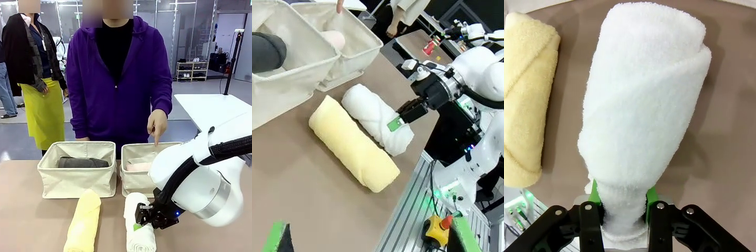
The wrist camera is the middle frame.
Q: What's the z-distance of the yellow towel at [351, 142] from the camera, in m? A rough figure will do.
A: 0.56 m
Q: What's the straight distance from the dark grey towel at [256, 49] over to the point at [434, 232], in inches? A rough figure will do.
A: 28 in
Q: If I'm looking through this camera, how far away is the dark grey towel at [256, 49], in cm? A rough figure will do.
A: 52 cm
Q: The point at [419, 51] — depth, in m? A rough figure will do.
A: 2.27 m
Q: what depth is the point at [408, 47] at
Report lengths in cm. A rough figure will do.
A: 213 cm
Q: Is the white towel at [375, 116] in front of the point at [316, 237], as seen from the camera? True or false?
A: false
